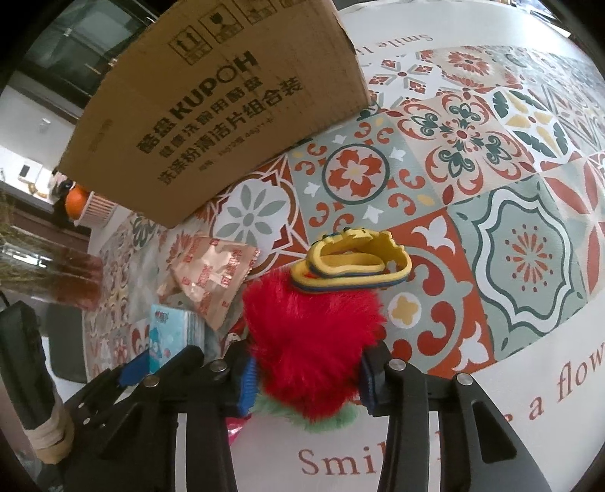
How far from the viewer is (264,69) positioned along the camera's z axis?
109 mm

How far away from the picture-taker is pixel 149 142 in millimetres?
123

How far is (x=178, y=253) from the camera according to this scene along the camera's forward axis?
21.9 cm

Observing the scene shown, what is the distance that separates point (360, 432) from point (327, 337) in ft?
0.270

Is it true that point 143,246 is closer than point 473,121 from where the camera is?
No

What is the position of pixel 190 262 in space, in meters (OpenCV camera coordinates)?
(-0.086, 0.002, 0.158)

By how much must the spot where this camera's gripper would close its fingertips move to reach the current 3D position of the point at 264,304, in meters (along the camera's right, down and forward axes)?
(-0.019, -0.018, -0.031)

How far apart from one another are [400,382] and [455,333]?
2.54 inches

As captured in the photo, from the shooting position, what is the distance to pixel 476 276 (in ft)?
0.357

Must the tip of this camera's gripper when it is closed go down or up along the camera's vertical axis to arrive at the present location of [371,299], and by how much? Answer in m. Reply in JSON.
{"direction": "up", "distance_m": 0.019}

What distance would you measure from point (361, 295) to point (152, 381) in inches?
3.72

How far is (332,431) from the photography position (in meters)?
0.120

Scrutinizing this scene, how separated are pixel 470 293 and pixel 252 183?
0.188m

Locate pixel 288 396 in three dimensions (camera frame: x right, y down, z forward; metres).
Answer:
(-0.008, 0.059, 0.088)

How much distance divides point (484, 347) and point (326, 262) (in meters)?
0.105

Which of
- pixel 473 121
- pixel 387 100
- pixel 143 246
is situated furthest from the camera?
pixel 143 246

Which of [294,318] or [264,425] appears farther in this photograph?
[264,425]

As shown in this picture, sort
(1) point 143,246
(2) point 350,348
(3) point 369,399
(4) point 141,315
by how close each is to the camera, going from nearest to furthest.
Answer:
(3) point 369,399
(2) point 350,348
(4) point 141,315
(1) point 143,246

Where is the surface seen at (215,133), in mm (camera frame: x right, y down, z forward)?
(-66, -92, 143)

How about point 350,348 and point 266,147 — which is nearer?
point 350,348

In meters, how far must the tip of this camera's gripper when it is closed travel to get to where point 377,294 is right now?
0.044

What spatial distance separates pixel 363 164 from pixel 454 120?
0.292 feet

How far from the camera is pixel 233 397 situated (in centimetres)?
6.6

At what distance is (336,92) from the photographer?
0.458ft

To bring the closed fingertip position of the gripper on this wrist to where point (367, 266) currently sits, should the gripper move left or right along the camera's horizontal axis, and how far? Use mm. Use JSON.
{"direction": "right", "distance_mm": 27}

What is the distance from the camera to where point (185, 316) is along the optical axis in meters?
0.148

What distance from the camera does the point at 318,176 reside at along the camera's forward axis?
6.63 inches
